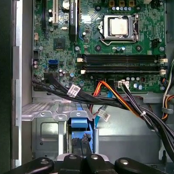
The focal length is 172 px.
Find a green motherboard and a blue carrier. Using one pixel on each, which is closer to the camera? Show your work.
Green motherboard: pixel (105, 29), depth ≈ 31.2 cm
Blue carrier: pixel (81, 133), depth ≈ 17.3 cm
Compare the depths: 17.3 < 31.2
Closer: blue carrier
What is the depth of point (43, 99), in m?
0.33
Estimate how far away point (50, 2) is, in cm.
31.3
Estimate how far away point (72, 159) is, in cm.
11.1
